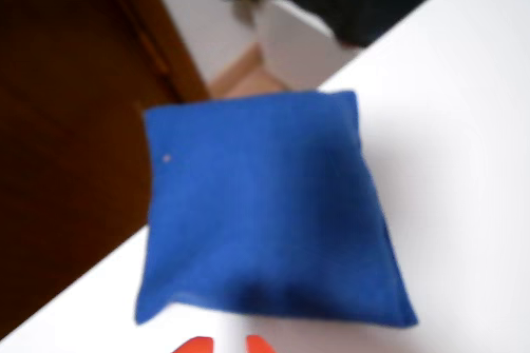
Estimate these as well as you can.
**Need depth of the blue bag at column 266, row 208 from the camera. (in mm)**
144

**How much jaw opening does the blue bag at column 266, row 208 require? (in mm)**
92

